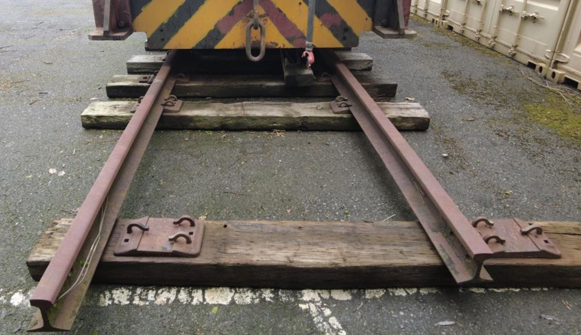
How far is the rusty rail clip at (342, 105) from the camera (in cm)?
295.9
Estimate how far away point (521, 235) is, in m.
1.62
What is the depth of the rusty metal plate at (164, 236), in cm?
159.7
